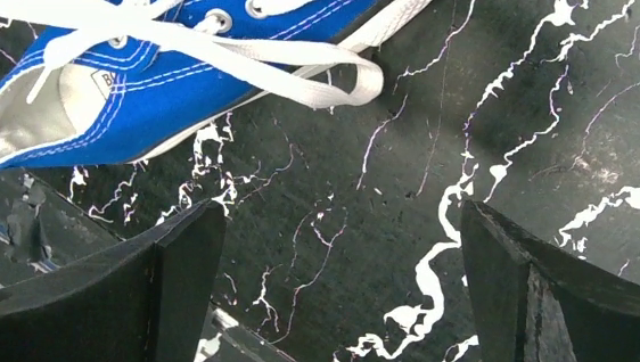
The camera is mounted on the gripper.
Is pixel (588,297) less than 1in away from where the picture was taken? No
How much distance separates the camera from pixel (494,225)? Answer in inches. 5in
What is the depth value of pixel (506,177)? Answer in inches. 8in
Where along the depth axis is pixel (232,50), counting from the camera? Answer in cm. 17cm
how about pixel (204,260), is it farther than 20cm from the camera No
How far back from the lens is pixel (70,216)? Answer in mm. 347mm
